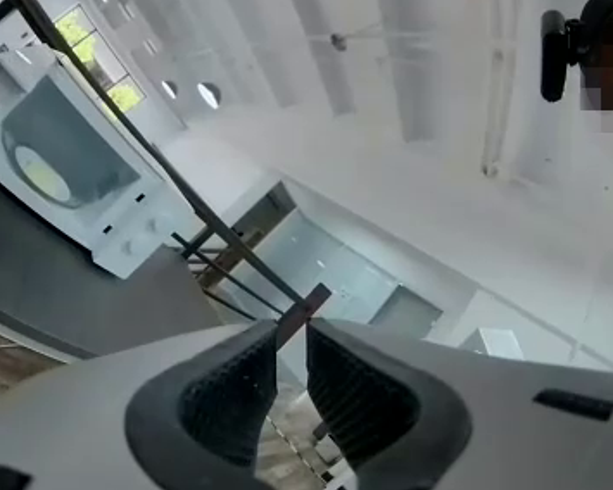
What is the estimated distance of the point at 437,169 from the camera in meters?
3.044

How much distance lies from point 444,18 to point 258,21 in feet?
10.227

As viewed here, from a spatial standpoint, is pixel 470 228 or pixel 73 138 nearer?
pixel 73 138

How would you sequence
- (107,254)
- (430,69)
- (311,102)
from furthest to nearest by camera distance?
1. (311,102)
2. (430,69)
3. (107,254)

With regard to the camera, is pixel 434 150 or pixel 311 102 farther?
pixel 311 102

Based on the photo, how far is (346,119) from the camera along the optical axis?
4026 mm

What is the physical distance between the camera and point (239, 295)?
4.769 meters

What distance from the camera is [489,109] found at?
202.3 centimetres

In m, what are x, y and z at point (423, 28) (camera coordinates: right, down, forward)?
(1.219, -2.098, 1.926)

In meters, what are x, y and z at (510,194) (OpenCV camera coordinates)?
(2.325, -0.484, 2.530)

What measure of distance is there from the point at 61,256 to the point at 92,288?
92mm

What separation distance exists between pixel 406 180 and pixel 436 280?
1513mm

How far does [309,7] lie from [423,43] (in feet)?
5.853

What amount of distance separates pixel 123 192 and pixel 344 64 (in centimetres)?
362.3

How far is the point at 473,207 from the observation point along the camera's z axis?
264.3 cm

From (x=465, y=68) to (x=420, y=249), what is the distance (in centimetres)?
192.7

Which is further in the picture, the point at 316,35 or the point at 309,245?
the point at 309,245

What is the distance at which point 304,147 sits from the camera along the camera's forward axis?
414.7 cm

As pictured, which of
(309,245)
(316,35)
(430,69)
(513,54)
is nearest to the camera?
(513,54)

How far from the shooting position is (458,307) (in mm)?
3662

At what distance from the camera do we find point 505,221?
2437 mm

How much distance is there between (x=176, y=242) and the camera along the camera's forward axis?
55.00 inches

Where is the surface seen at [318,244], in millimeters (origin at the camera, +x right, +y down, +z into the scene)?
(232, -11, 5061)
